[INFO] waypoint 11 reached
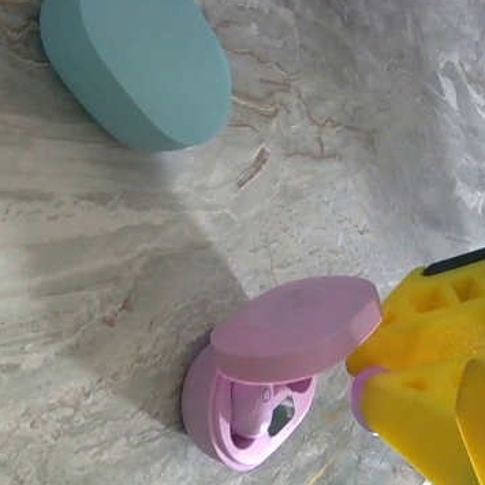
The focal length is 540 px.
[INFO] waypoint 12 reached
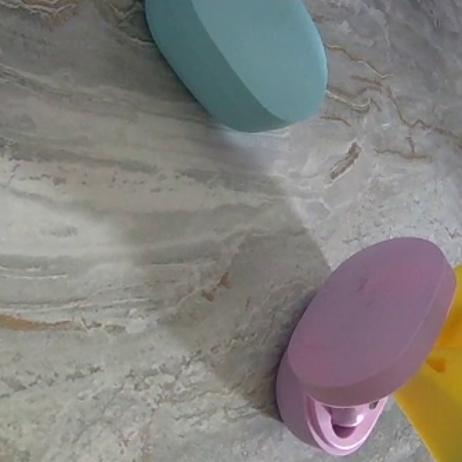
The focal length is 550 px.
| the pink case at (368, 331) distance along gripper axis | 5cm. |
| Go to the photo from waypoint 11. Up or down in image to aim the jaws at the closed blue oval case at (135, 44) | Up. |
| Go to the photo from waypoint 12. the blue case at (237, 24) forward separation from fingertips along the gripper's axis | 8cm. |
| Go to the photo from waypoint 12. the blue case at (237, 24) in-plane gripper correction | 0cm to the left, 6cm up. |
